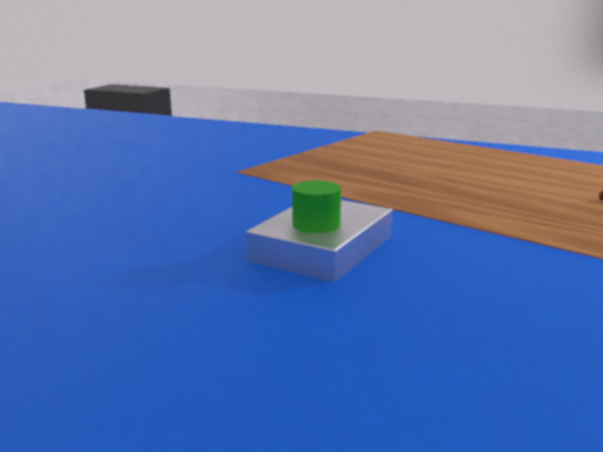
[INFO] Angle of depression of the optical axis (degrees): 20
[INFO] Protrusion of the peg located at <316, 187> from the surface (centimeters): 2.3
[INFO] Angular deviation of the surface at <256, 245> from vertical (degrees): 0
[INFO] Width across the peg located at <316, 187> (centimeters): 2.9
